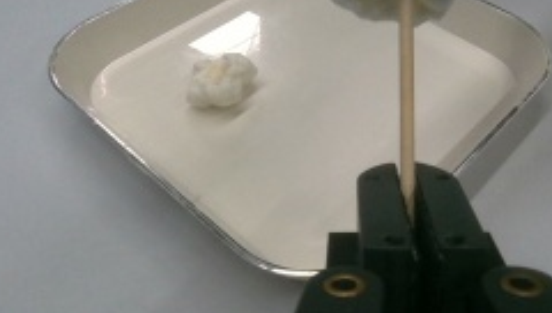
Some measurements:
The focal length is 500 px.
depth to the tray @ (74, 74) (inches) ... 8.0
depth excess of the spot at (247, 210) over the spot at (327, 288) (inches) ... 3.9
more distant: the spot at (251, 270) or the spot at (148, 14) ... spot at (148, 14)
